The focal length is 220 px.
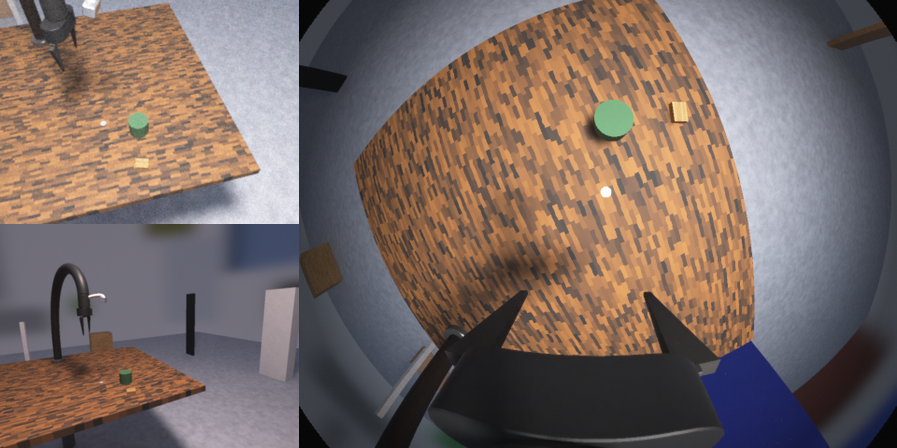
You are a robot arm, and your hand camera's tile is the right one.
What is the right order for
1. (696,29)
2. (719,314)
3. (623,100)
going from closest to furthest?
(623,100) < (719,314) < (696,29)

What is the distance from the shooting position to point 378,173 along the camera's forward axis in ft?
1.184

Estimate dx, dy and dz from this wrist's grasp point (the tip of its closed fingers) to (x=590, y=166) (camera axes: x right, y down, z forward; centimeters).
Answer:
(-0.2, -15.7, 21.4)

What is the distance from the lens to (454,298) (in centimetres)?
43.9

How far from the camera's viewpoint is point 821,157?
39.66 inches

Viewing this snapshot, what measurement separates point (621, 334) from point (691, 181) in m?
0.370

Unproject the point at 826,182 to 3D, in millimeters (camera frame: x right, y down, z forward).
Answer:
(1878, -342, 1053)

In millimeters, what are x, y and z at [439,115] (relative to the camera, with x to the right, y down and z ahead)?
(-341, -235, 341)

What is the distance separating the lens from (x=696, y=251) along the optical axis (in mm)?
417

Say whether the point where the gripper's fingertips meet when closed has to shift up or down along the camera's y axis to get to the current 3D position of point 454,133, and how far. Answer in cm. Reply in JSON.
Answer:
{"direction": "up", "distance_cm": 24.0}

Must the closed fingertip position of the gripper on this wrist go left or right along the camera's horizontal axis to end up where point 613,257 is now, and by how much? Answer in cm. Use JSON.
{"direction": "right", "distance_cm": 4.0}

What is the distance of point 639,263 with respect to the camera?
0.420m

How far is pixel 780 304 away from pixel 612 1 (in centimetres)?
215.1

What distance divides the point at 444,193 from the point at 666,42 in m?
0.556

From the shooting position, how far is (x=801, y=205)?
3.594ft

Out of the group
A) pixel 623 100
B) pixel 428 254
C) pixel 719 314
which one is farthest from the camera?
pixel 719 314

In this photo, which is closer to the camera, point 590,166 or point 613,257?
point 590,166

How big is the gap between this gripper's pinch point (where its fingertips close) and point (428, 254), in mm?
474

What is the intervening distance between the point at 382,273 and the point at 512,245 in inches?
74.55

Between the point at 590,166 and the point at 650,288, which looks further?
the point at 650,288

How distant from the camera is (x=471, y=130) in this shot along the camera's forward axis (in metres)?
0.353

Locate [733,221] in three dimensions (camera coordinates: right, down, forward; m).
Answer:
(0.291, -0.005, 0.404)

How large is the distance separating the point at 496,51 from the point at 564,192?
0.340 meters

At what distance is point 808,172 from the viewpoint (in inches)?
40.96

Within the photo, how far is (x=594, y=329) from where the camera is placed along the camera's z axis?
0.457 meters

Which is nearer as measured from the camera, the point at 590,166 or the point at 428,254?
the point at 590,166

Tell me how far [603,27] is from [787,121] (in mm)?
1461
